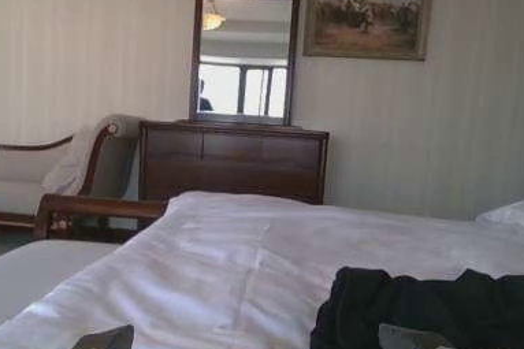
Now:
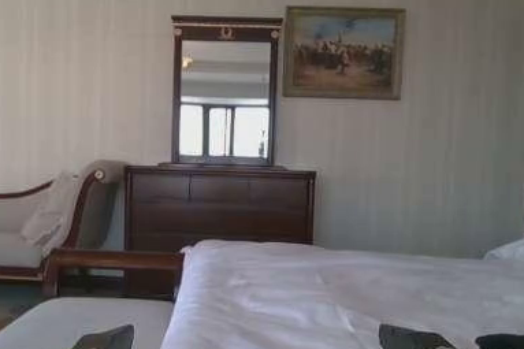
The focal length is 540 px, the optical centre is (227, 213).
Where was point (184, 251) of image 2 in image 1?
[170, 201]
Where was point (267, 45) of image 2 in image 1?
[288, 2]
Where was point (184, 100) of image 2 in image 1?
[203, 58]
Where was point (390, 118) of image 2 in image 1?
[414, 80]
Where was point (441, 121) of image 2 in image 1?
[467, 84]
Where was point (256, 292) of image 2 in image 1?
[199, 234]
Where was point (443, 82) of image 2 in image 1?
[473, 43]
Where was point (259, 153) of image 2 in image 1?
[277, 113]
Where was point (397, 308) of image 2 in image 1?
[323, 254]
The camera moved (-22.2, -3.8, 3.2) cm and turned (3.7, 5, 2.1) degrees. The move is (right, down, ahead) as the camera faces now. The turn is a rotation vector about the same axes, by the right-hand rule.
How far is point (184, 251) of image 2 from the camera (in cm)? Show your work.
In image 1: (170, 201)
Lens distortion: small
Without the rotation = (170, 201) rotated by (-3.7, -5, -2.1) degrees = (122, 239)
Shift in x = 122 - 184 = -62 px
Pixels from centre = 122 - 227 = -105 px
Depth = (focal length * move right - pixels from centre * move ahead) / shift = (540 * (-22.2) - (-105) * 3.2) / (-62) = (-11988 - (-336)) / (-62) = -11652 / (-62) = 187.9 cm
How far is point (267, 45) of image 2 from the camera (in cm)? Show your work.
In image 1: (288, 2)
Lens distortion: small
Without the rotation = (288, 2) rotated by (-3.7, -5, -2.1) degrees = (233, 41)
Shift in x = 233 - 267 = -34 px
Pixels from centre = 233 - 227 = 6 px
Depth = (focal length * move right - pixels from centre * move ahead) / shift = (540 * (-22.2) - 6 * 3.2) / (-34) = (-11988 - 19.2) / (-34) = -12007.2 / (-34) = 353.2 cm
